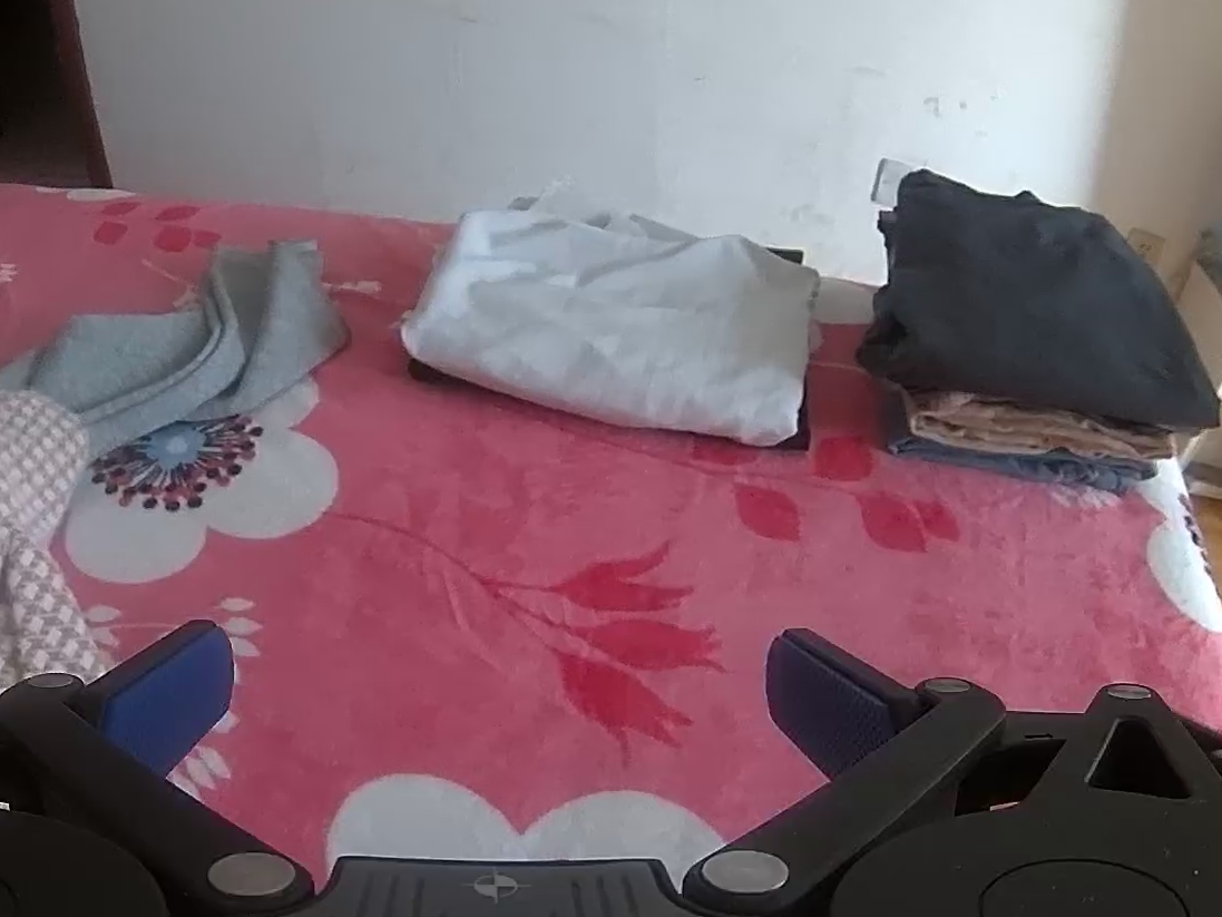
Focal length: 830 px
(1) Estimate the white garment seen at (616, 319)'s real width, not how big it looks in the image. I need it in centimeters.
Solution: That'd be about 29.7 centimetres.
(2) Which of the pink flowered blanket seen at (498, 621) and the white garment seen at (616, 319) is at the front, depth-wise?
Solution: Looks like the pink flowered blanket.
